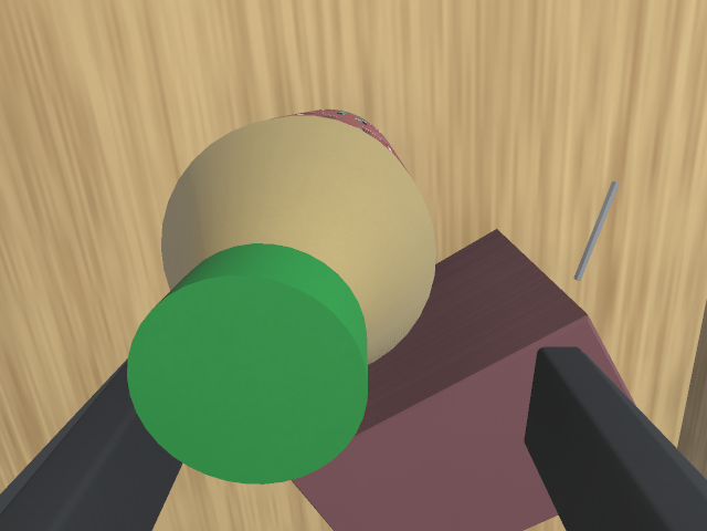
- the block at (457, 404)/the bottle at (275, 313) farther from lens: block
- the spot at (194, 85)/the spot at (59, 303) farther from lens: spot at (59, 303)
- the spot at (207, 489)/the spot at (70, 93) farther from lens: spot at (207, 489)
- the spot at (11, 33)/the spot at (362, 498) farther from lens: spot at (11, 33)
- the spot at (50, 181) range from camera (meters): 0.217
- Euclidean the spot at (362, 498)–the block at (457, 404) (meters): 0.045
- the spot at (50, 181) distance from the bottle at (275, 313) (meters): 0.211
